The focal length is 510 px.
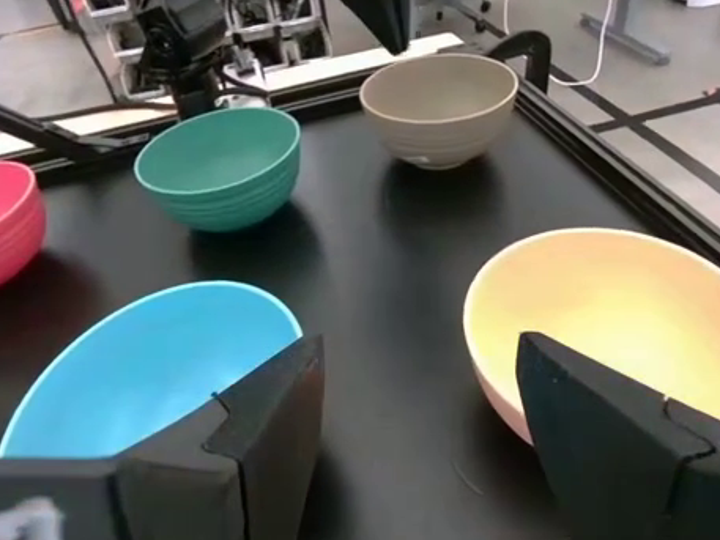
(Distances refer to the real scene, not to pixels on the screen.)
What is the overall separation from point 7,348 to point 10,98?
3.182 m

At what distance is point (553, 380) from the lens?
0.288 feet

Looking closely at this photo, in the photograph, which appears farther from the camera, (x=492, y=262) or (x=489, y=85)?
(x=489, y=85)

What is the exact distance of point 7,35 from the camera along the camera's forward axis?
378.3cm

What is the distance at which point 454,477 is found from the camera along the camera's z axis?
0.302m

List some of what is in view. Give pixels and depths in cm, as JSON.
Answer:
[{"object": "peach-orange bowl", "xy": [621, 336], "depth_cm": 31.7}, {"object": "blue bowl", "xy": [141, 367], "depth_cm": 31.4}]

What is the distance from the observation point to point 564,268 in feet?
1.073

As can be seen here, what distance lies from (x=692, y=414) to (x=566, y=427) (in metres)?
0.020

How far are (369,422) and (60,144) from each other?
50.1 centimetres

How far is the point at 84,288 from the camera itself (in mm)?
465

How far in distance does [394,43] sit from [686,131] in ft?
7.407

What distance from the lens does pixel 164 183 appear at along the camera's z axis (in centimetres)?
49.7

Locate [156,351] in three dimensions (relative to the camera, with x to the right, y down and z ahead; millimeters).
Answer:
(-124, 50, 317)

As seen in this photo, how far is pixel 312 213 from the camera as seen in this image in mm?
507

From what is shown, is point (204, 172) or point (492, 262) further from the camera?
point (204, 172)

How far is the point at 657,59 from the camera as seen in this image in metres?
2.676

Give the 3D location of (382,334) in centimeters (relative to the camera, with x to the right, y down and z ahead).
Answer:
(1.7, 4.9, 38.6)

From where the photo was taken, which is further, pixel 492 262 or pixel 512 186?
pixel 512 186
